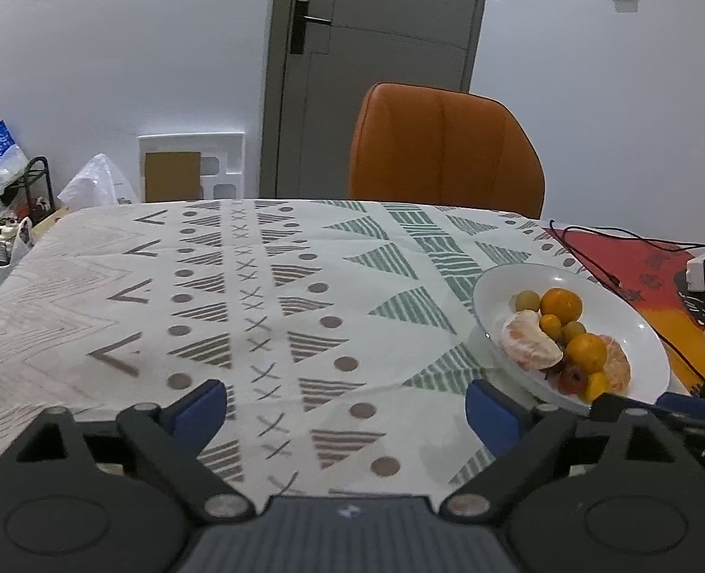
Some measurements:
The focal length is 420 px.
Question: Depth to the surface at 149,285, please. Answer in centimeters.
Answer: roughly 35.7cm

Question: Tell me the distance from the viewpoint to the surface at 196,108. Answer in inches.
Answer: roughly 59.0in

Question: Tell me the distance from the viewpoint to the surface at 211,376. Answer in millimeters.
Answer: roughly 284mm

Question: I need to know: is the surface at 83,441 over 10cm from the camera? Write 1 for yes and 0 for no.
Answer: 0

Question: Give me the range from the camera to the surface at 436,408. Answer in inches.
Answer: roughly 11.1in

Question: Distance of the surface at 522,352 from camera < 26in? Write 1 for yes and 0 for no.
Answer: 1

